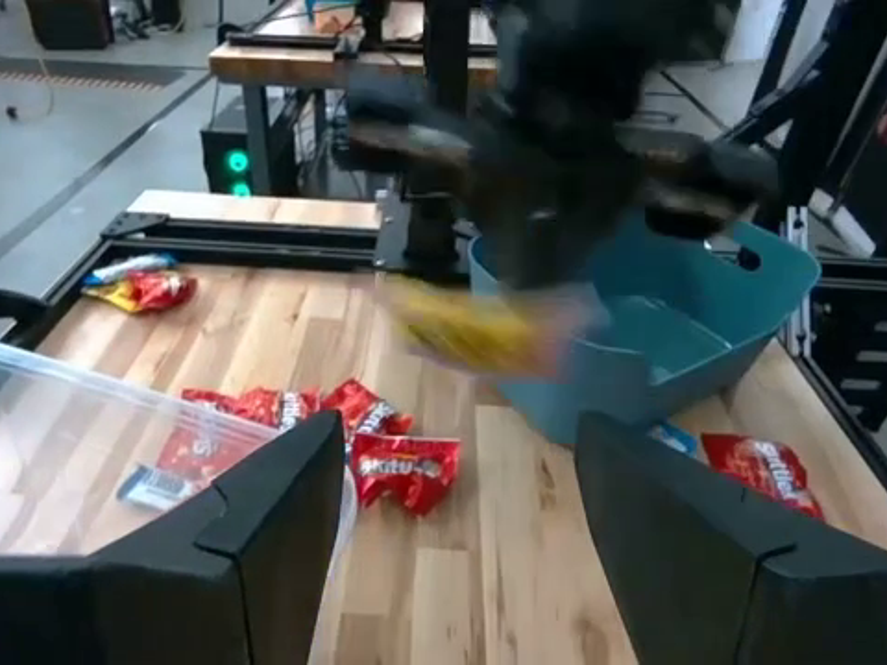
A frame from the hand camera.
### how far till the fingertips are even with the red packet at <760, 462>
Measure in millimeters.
309 millimeters more.

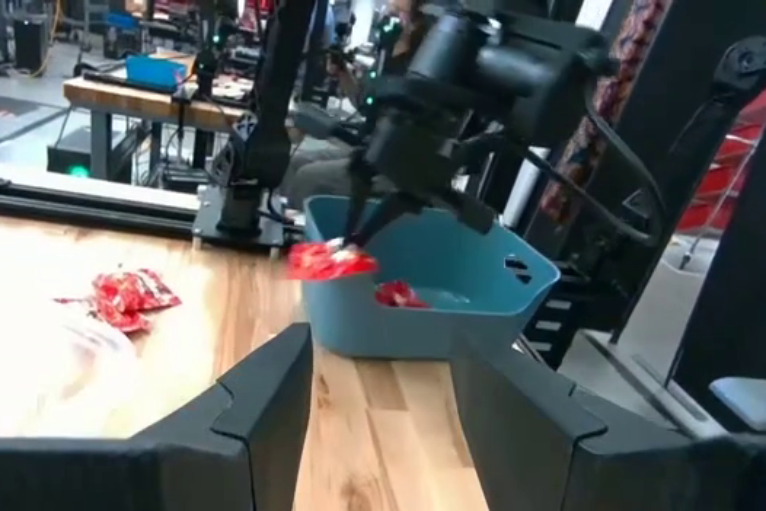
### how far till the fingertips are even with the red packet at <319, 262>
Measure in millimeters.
291 millimeters more.

